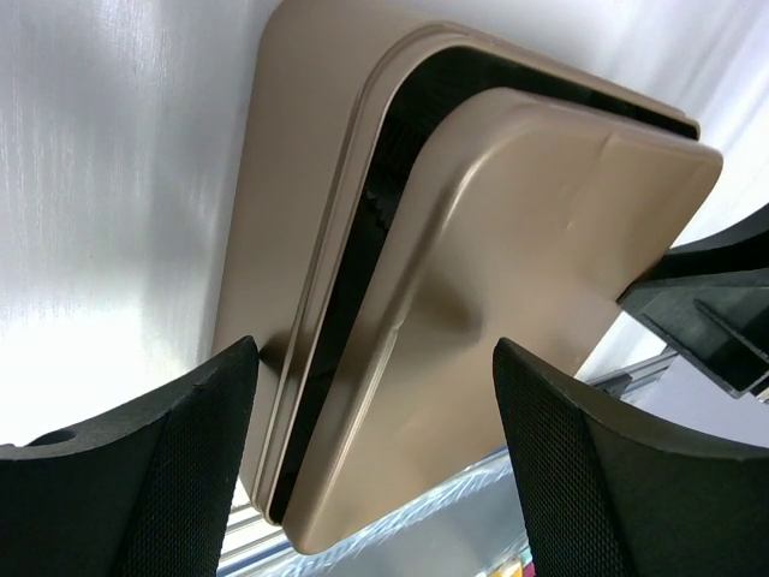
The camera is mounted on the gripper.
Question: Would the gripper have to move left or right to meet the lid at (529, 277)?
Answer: Right

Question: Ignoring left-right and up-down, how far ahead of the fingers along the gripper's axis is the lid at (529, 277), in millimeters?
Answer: ~15mm

